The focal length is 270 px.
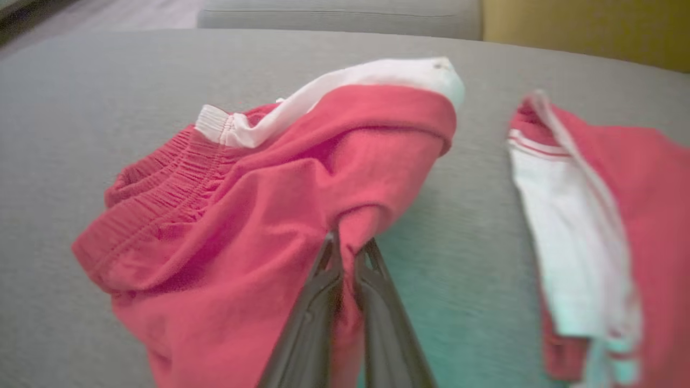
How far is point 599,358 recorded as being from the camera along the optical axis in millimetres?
110

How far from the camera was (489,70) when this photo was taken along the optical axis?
0.258 meters

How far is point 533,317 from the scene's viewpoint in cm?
13.7

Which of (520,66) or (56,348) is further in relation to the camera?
(520,66)

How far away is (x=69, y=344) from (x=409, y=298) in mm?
200

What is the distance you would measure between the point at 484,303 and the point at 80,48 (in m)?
0.567

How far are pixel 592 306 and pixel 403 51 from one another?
0.898ft

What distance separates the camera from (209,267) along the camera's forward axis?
0.124 m

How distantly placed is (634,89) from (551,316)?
0.861 ft

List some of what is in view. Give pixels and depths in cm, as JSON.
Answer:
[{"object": "red garment", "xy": [258, 215], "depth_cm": 11.7}]

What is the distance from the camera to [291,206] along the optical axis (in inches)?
4.55

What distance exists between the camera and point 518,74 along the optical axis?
0.252 m

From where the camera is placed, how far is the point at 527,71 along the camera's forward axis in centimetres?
25.3

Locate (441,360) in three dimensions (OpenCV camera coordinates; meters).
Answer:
(0.048, 0.072, 0.131)

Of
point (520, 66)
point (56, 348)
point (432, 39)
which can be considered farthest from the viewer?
point (432, 39)

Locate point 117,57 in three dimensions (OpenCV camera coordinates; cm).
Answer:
(-29.0, -20.1, 32.3)

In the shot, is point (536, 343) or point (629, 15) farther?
point (629, 15)

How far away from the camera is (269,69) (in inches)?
10.83
